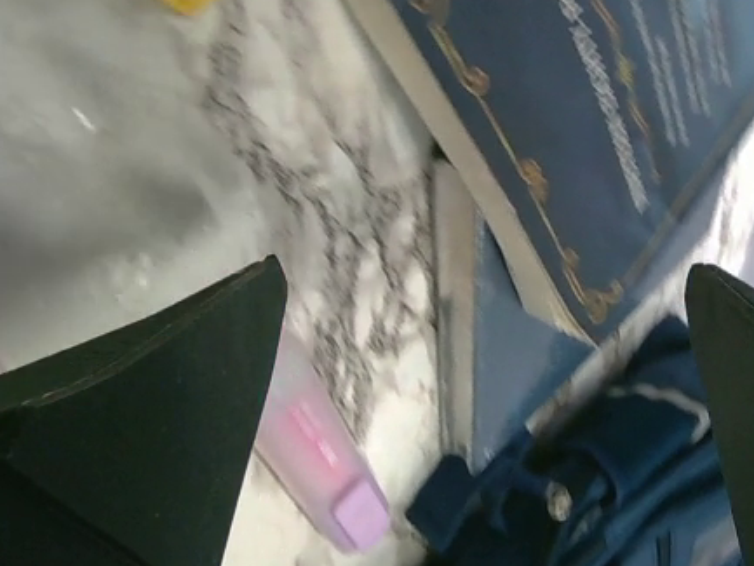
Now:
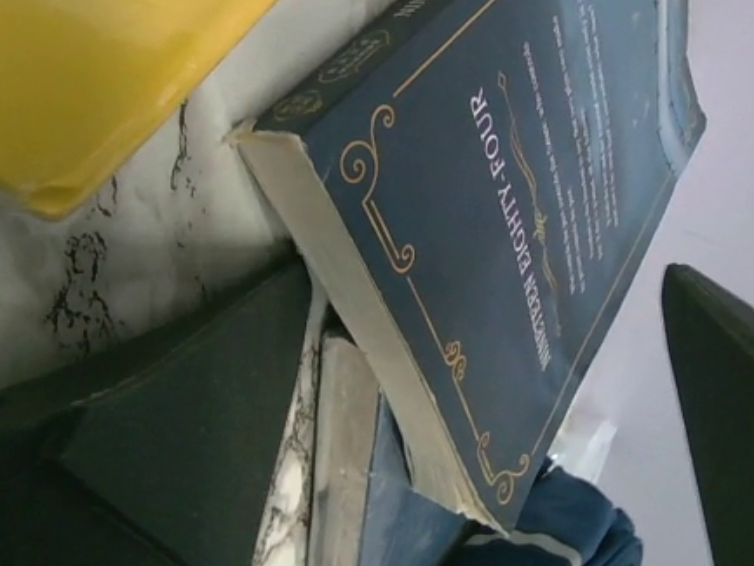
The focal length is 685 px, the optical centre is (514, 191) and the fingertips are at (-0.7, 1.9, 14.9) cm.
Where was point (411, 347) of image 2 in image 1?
[487, 159]
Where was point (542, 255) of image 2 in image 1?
[629, 99]
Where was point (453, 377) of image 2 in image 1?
[531, 192]
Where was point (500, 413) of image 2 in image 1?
[589, 239]
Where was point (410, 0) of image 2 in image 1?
out of view
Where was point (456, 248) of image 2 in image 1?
[528, 78]
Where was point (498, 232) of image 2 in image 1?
[574, 69]
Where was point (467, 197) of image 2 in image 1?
[538, 33]
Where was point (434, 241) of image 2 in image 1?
[505, 69]
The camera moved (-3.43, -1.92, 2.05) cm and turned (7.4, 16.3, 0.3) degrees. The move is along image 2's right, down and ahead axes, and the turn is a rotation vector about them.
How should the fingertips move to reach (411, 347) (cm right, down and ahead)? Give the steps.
Same point in image 1: (487, 159)
Lens distortion: small
Corrected for the turn = (487, 159) rotated by (-7.4, -16.3, -0.3) degrees = (284, 250)
Disparity in x = 284 - 411 = -127 px
Pixels from centre = 284 - 514 = -230 px
Depth = (focal length * move right - pixels from centre * move ahead) / disparity = (685 * (-3.43) - (-230) * 2.05) / (-127) = (-2349.55 - (-471.5)) / (-127) = -1878.05 / (-127) = 14.8 cm
Right of the camera = (x - centre x) * depth / focal length = (411 - 514) * 14.8 / 685 = -2.2 cm
Down from the camera = (y - centre y) * depth / focal length = (347 - 191) * 14.8 / 685 = 3.4 cm
Offset = (right, down, depth) - fingertips = (-2.2, 3.4, 14.8) - (-0.7, 1.9, 14.9) = (-1.5, 1.5, -0.1) cm
If I closed now, would that point be between the fingertips? yes
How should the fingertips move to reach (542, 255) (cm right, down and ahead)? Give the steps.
Same point in image 1: (629, 99)
Lens distortion: small
Corrected for the turn = (629, 99) rotated by (-7.4, -16.3, -0.3) degrees = (432, 189)
Disparity in x = 432 - 542 = -110 px
Pixels from centre = 432 - 514 = -82 px
Depth = (focal length * move right - pixels from centre * move ahead) / disparity = (685 * (-3.43) - (-82) * 2.05) / (-110) = (-2349.55 - (-168.1)) / (-110) = -2181.45 / (-110) = 19.8 cm
Right of the camera = (x - centre x) * depth / focal length = (542 - 514) * 19.8 / 685 = 0.8 cm
Down from the camera = (y - centre y) * depth / focal length = (255 - 191) * 19.8 / 685 = 1.8 cm
Offset = (right, down, depth) - fingertips = (0.8, 1.8, 19.8) - (-0.7, 1.9, 14.9) = (1.5, -0.1, 4.9) cm
If I closed now, would that point be between the fingertips? no
